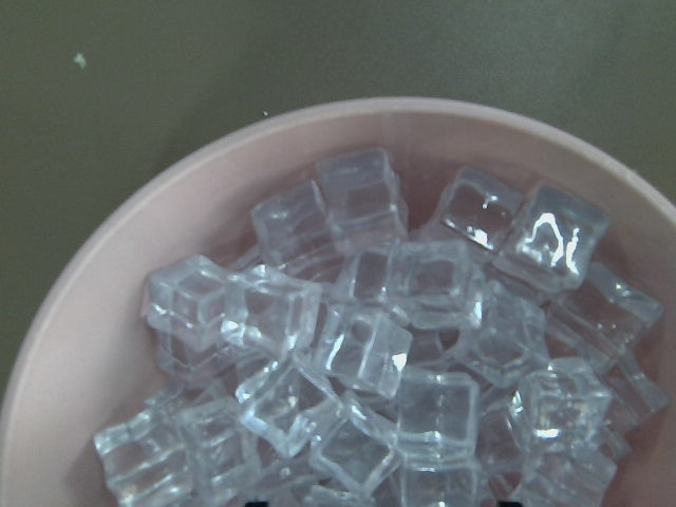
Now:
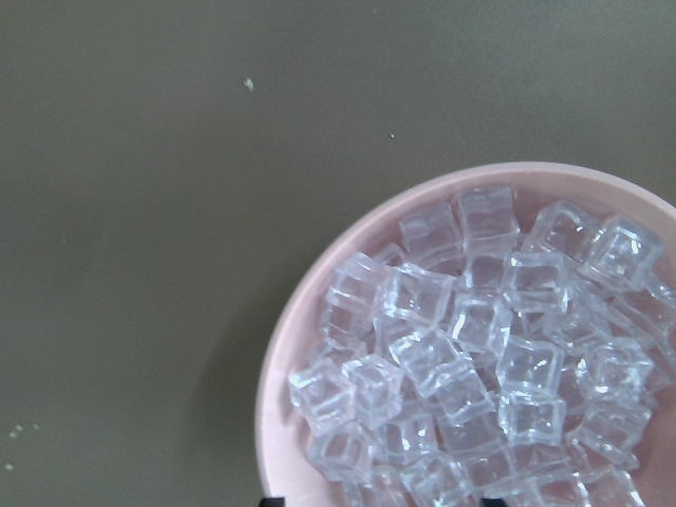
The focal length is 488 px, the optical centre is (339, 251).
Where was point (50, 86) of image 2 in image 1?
out of view
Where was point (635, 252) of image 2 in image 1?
[571, 235]
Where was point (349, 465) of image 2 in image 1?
out of view
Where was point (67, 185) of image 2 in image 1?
out of view
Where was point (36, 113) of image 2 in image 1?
out of view
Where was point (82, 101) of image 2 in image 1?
out of view
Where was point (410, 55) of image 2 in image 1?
[285, 47]
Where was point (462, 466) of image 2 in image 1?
out of view
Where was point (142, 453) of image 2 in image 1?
out of view
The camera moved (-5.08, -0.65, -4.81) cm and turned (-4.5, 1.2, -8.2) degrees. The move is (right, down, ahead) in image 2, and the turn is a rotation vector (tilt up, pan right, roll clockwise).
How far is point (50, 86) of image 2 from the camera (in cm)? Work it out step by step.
Same point in image 1: out of view, so can't triangulate
Depth by eye: about 25.0 cm
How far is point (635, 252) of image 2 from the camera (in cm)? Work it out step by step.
Same point in image 1: (571, 235)
Lens distortion: small
With the camera's turn undone = (571, 235) rotated by (4.5, -1.2, 8.2) degrees = (562, 229)
Disparity in x = 562 - 635 = -73 px
Pixels from centre = 562 - 339 = 223 px
Depth = (focal length * move right - pixels from centre * move ahead) / disparity = (488 * (-5.08) - 223 * (-4.81)) / (-73) = (-2479.04 - (-1072.63)) / (-73) = -1406.41 / (-73) = 19.3 cm
